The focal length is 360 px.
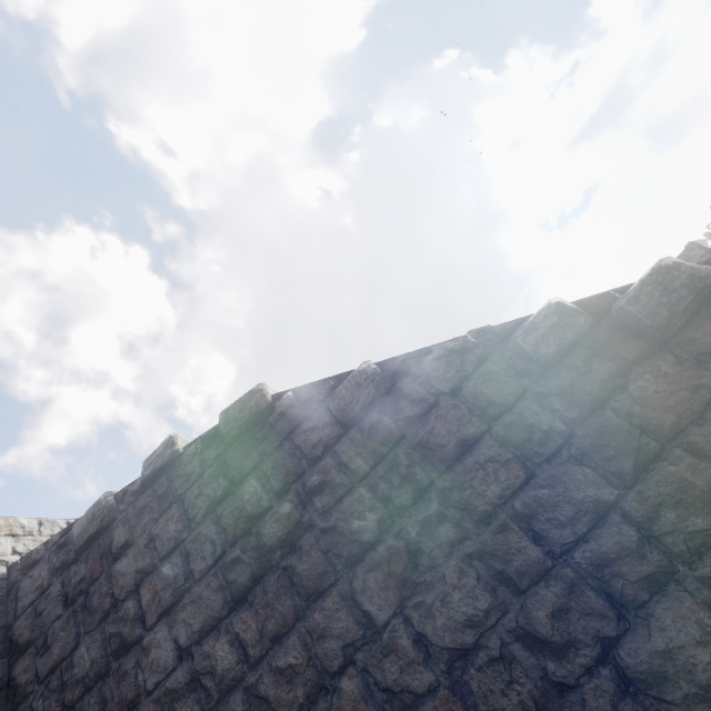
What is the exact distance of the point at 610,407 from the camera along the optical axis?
109 inches

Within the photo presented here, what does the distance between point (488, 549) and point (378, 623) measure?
102 centimetres

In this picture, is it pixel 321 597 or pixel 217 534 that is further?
pixel 217 534

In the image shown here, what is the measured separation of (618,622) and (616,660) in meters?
0.20

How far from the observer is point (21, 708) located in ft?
12.3

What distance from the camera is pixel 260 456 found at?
3.89 m

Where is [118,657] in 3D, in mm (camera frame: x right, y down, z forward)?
(-2361, 3003, 3539)

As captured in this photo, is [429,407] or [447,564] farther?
[429,407]

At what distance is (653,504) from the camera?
2.41m

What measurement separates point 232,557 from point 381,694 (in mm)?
1747

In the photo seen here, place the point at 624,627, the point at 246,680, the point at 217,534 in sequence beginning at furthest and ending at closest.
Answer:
the point at 217,534, the point at 246,680, the point at 624,627

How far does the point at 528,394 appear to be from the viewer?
10.1 feet

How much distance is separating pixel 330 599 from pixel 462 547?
1189mm

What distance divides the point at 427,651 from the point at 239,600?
1.75m

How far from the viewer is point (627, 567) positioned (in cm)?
233

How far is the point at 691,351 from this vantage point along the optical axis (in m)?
2.73

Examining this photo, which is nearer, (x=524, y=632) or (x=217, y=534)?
(x=524, y=632)

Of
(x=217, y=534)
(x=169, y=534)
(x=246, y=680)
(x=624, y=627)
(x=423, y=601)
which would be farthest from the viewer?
(x=169, y=534)

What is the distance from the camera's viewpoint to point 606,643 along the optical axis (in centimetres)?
221

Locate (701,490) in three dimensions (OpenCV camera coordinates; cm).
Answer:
(229, 89, 235)

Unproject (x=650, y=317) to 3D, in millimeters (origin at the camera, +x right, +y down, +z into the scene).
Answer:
(2387, -310, 2877)

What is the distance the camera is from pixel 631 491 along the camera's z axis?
2494 mm

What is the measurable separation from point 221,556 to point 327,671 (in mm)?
1450
